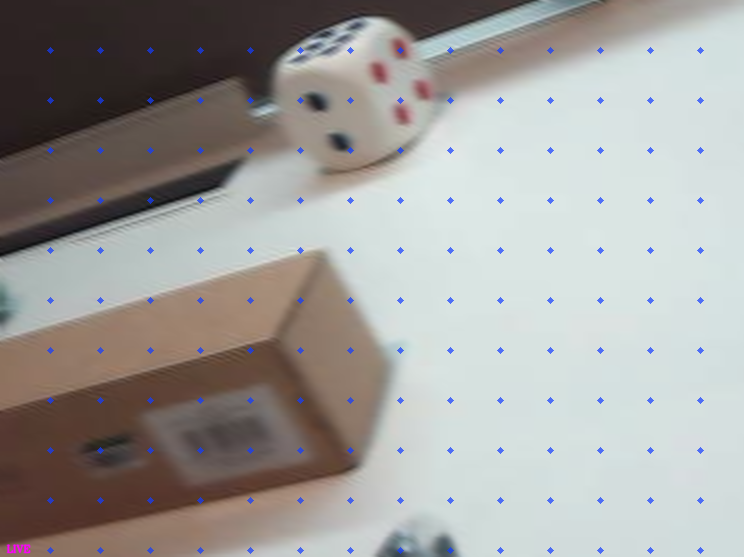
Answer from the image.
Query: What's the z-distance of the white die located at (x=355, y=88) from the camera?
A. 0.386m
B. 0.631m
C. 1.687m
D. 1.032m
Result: B
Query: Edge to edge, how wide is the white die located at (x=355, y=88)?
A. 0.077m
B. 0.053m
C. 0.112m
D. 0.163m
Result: C
